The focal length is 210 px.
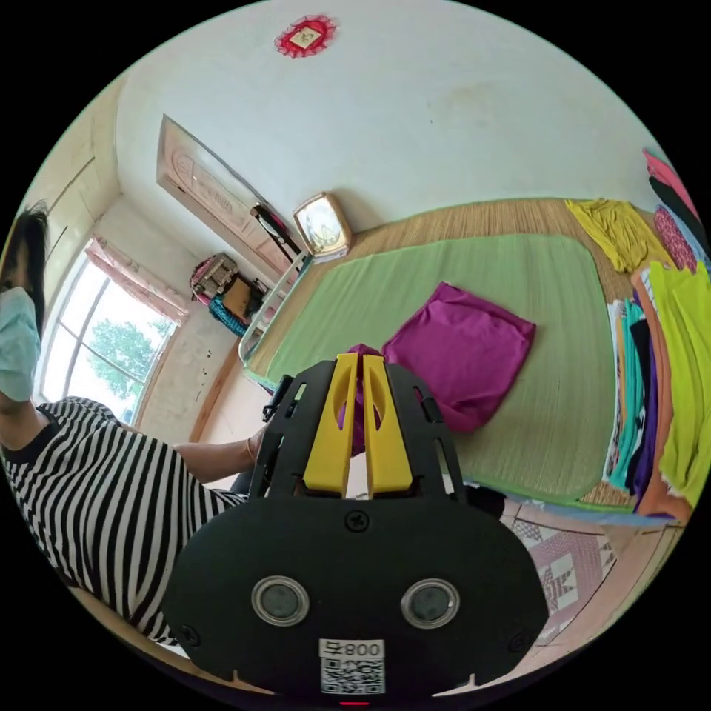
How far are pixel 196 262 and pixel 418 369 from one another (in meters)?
3.434

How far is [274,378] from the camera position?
88.2cm

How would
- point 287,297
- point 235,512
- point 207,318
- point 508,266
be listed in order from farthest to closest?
1. point 207,318
2. point 287,297
3. point 508,266
4. point 235,512

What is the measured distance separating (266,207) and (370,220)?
840mm

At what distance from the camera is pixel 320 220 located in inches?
41.99

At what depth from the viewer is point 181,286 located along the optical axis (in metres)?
2.233

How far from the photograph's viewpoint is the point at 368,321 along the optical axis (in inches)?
27.89

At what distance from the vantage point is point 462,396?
40.8 cm

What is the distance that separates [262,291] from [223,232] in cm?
92.1

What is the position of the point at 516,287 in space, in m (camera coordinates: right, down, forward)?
(0.413, -0.193, 0.434)

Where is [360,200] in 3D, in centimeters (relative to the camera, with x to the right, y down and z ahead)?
(0.6, -87.2, 93.3)

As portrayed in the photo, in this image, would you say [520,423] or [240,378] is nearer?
[520,423]

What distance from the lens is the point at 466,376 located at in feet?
1.391

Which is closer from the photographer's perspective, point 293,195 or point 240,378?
point 293,195

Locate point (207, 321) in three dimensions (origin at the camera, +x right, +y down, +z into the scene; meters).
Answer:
(-2.319, -0.619, 2.664)

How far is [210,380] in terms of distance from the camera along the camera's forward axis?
113.75 inches

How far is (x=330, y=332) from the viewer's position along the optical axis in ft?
2.636

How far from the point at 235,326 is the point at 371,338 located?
8.715 ft

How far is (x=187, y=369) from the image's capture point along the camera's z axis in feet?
8.424

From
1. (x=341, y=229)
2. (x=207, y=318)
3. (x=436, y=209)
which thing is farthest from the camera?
(x=207, y=318)

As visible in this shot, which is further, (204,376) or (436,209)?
(204,376)

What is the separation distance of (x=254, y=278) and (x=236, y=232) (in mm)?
687

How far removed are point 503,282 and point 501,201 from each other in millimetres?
507
